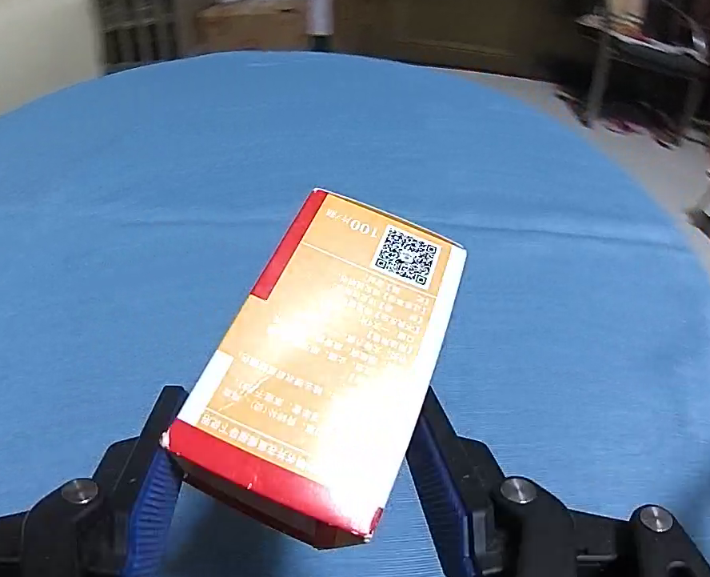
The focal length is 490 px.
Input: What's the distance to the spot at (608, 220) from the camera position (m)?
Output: About 0.377m.
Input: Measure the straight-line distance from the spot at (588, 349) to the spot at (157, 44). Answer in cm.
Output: Straight line: 212.3cm.
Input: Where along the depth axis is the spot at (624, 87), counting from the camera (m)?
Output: That's 2.297m.
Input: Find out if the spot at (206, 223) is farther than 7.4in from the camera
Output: Yes.
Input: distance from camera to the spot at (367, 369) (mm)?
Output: 100mm.
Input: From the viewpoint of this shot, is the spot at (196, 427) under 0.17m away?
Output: Yes.
